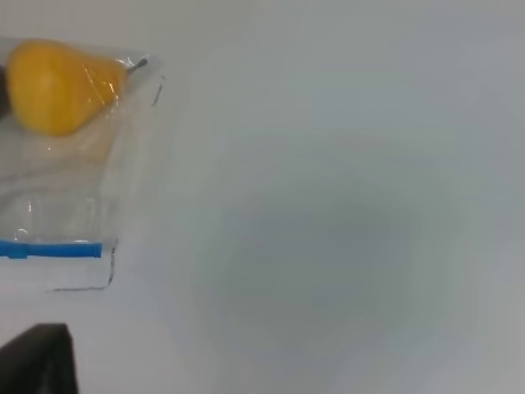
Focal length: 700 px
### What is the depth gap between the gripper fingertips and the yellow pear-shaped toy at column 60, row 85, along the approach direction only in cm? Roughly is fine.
Looking down the gripper's axis, the fingertips are behind the yellow pear-shaped toy at column 60, row 85 by 39cm.

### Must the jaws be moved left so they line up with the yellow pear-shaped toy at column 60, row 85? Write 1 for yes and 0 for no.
1

